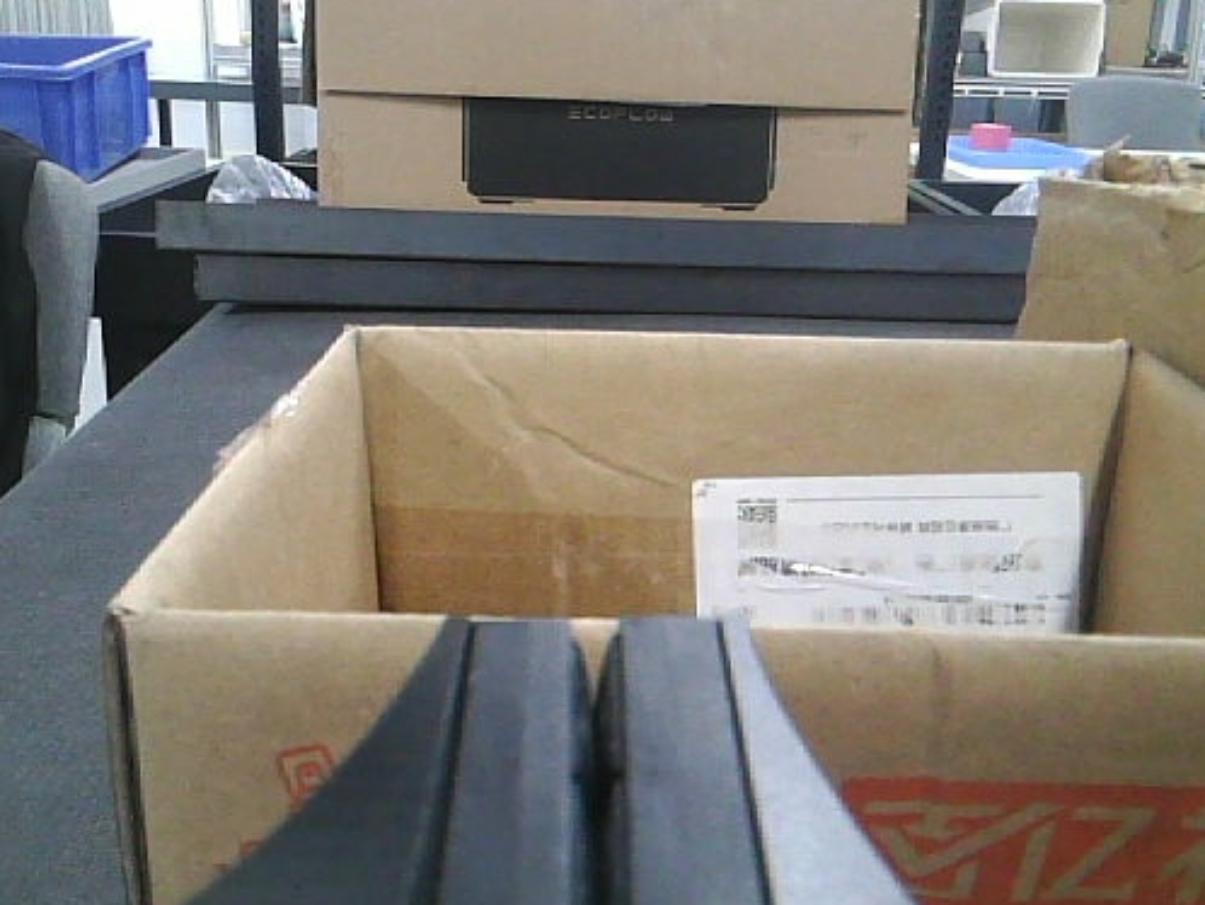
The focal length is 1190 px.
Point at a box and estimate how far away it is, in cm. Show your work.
Pixel: (618, 71)
Edge pixels: (318, 61), (913, 81)
Size in the image = √((913 - 318)² + (81 - 61)²) = 595 px
Actual size ≈ 47.7 cm
Depth = focal length × actual size / size in the image = 1190 × 47.7 / 595 = 95.4 cm
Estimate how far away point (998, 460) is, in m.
0.315
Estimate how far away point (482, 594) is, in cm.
32.8
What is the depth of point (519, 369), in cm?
31.5
